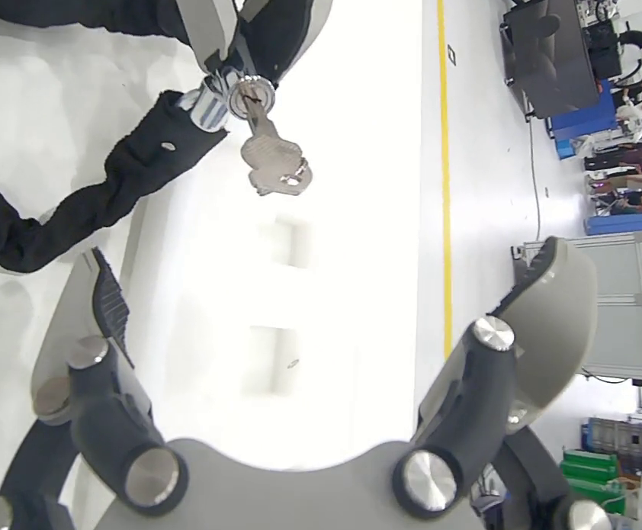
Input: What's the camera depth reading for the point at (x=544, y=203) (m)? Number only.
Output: 4.01
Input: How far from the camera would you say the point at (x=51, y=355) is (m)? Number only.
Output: 0.09
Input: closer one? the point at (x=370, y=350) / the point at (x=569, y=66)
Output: point at (x=370, y=350)
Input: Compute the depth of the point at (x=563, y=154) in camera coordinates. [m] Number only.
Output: 4.84
